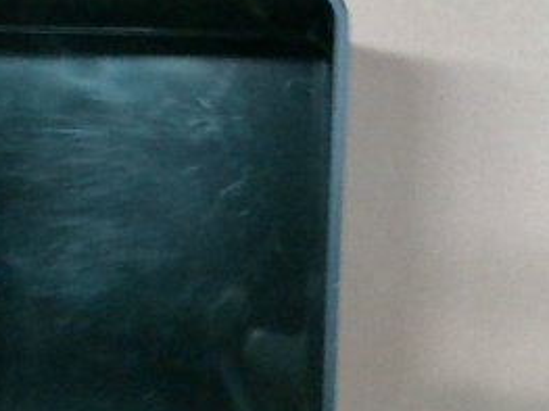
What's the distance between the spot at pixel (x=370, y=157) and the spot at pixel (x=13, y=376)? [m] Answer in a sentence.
The distance of the spot at pixel (x=370, y=157) from the spot at pixel (x=13, y=376) is about 0.189 metres.
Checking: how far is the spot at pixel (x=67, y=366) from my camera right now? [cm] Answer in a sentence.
The estimated depth of the spot at pixel (x=67, y=366) from the camera is 37.2 centimetres.
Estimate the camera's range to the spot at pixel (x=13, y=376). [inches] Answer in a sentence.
Looking through the camera, the spot at pixel (x=13, y=376) is about 14.8 inches away.
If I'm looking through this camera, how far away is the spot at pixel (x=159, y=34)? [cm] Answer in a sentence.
Measured from the camera, the spot at pixel (x=159, y=34) is 34.7 centimetres away.
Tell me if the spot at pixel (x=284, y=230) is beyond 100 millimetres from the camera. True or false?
true
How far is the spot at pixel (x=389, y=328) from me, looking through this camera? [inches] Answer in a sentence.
In this image, the depth of the spot at pixel (x=389, y=328) is roughly 13.9 inches.
